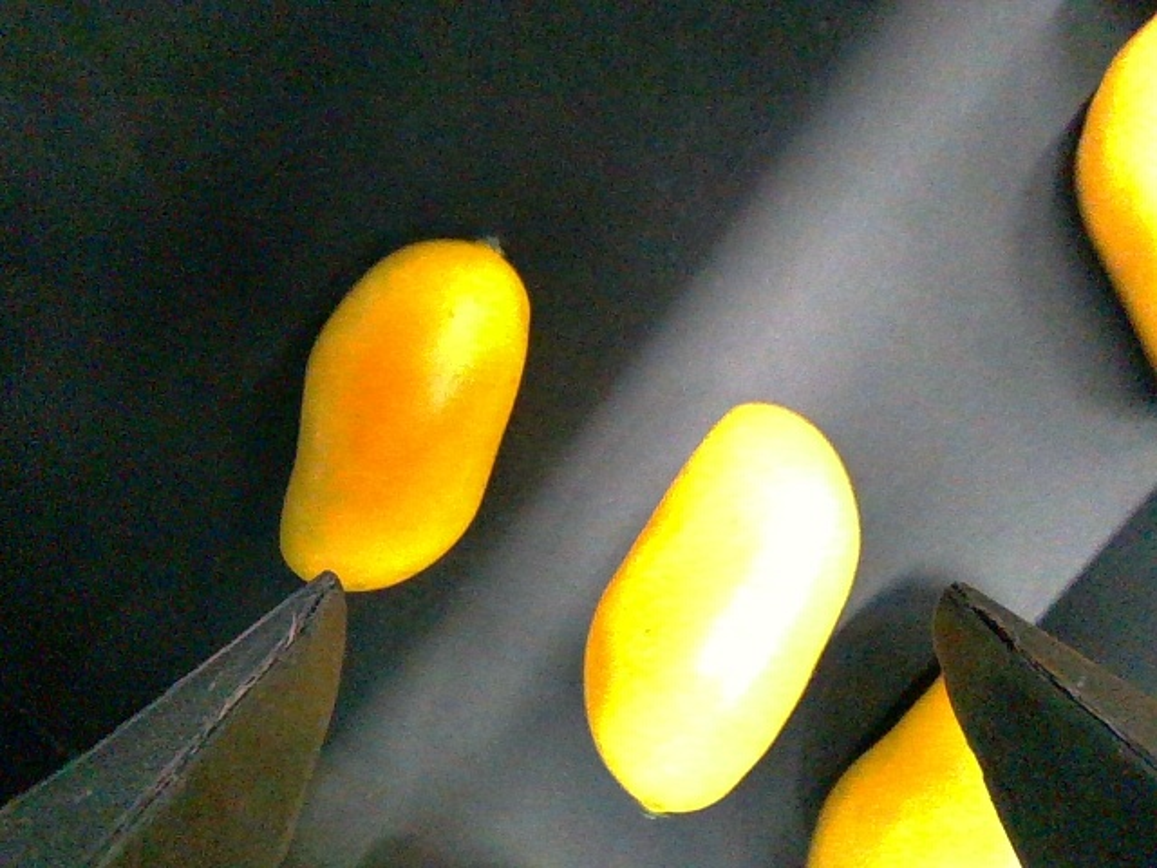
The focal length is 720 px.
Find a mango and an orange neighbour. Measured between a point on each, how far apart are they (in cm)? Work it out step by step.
Mango: at (722, 606), depth ≈ 18.6 cm
Orange neighbour: at (409, 416), depth ≈ 20.5 cm
Gap across the image ≈ 9.9 cm
Depth gap = 20.5 − 18.6 = 1.9 cm
Distance = √(gap across the image² + depth gap²) = √(9.9² + 1.9²) = 10.1 cm
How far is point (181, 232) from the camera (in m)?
0.270
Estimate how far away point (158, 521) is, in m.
0.274
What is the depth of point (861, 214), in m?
0.224
